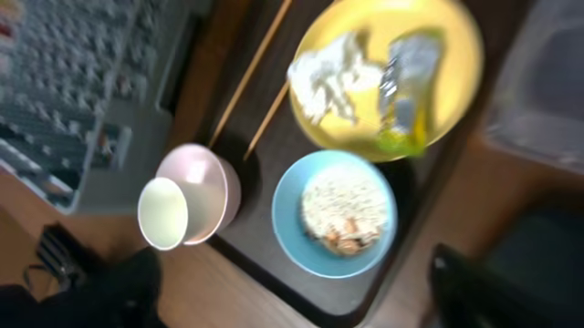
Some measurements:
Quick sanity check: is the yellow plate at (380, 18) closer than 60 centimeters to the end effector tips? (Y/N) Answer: Y
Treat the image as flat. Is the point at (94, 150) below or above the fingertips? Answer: above
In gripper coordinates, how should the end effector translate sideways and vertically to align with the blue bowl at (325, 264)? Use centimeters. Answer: right 3.6 centimeters and down 14.9 centimeters
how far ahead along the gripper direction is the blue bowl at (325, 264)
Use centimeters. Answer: approximately 16.0 centimeters
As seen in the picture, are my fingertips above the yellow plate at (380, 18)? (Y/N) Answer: N
